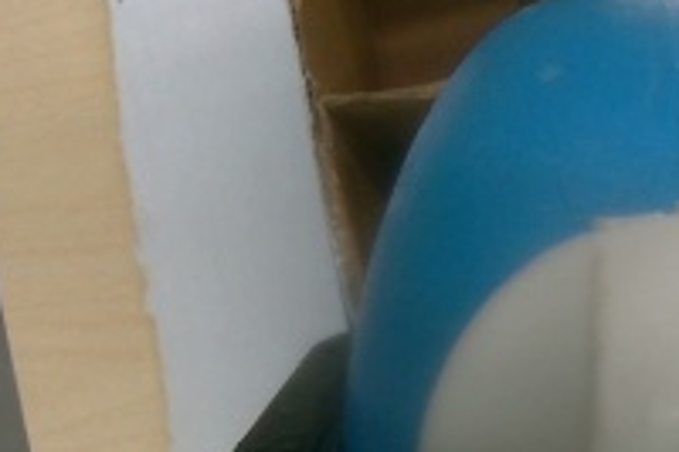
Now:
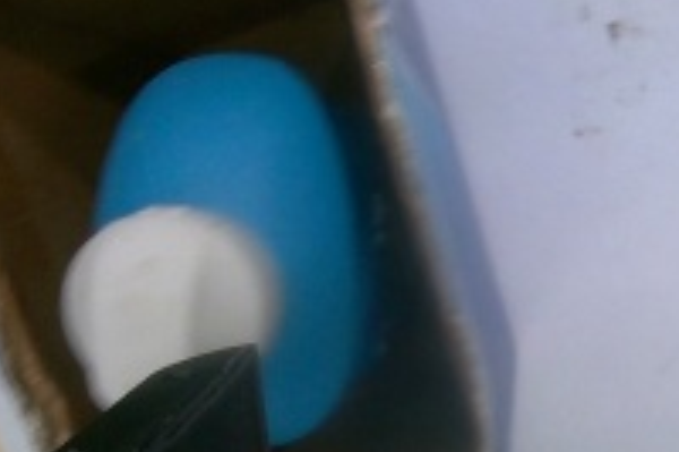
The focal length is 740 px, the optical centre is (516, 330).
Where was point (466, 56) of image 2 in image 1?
hidden
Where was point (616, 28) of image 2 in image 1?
out of view
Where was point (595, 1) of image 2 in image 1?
out of view
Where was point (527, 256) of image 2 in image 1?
hidden
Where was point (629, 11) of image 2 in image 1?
out of view
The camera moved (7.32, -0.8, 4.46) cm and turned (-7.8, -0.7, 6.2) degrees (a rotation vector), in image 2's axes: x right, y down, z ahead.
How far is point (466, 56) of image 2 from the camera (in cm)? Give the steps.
In image 1: hidden, so can't triangulate
Depth by eye ~ 30.0 cm
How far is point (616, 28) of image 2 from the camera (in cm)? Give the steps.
In image 1: out of view, so can't triangulate
Depth by eye ~ 29.9 cm
